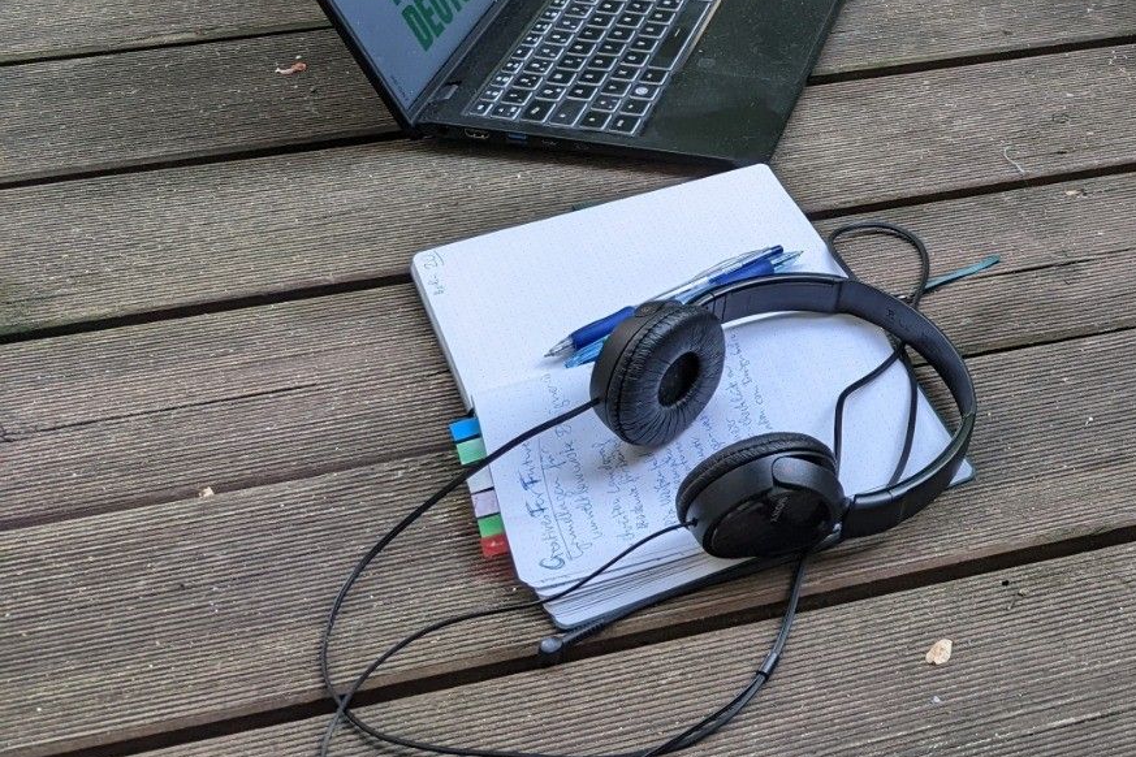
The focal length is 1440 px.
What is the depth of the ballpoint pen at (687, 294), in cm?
89.8
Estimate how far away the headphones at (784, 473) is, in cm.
75.3
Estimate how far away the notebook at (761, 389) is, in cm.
85.4
